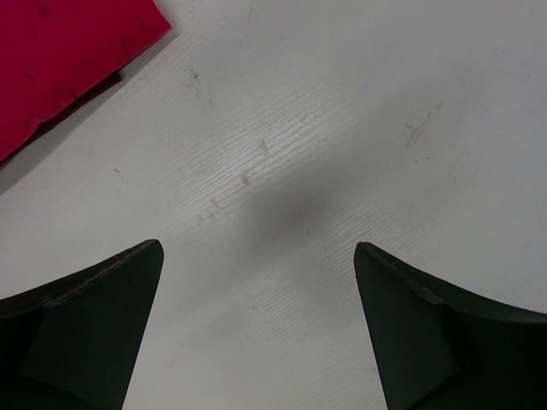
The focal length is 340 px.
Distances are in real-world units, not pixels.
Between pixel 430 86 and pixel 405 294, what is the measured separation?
193 mm

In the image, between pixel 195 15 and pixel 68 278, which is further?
pixel 195 15

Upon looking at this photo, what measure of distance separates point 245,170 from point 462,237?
0.557 feet

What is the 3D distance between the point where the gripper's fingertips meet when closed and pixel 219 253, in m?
0.122

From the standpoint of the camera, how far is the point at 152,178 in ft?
0.857

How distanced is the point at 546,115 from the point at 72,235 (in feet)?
1.211

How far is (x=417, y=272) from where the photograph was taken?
0.105 metres

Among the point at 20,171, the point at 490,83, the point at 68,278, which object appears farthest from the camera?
the point at 20,171

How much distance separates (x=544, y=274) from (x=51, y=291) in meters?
0.307

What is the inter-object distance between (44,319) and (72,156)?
229 mm

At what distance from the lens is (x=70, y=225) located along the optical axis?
272 mm

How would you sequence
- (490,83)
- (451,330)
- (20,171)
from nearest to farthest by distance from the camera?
(451,330) < (490,83) < (20,171)

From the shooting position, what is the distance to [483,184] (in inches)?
9.47

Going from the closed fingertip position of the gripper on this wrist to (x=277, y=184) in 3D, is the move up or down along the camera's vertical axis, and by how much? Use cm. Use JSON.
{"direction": "up", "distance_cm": 3.7}

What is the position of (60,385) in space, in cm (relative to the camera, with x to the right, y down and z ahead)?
(-5.0, 4.2, 7.9)

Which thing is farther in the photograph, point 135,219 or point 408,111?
point 135,219

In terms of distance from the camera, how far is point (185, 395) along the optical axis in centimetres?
28.5

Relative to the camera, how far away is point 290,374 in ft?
0.899

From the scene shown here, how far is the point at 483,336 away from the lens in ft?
0.203

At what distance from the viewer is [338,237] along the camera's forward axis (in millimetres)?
255

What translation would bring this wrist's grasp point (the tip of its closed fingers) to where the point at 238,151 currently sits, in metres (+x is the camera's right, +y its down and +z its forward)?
(-0.019, -0.061, 0.103)

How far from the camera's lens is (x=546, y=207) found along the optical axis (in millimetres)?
239

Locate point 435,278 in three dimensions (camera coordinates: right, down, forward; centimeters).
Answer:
(5.0, 2.0, 10.0)

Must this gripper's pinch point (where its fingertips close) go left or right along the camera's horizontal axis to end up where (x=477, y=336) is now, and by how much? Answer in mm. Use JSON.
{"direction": "right", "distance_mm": 45}

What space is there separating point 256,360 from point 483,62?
11.06 inches

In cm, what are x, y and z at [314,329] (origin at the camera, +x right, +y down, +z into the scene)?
(3.5, 9.5, 26.7)

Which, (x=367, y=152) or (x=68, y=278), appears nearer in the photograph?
(x=68, y=278)
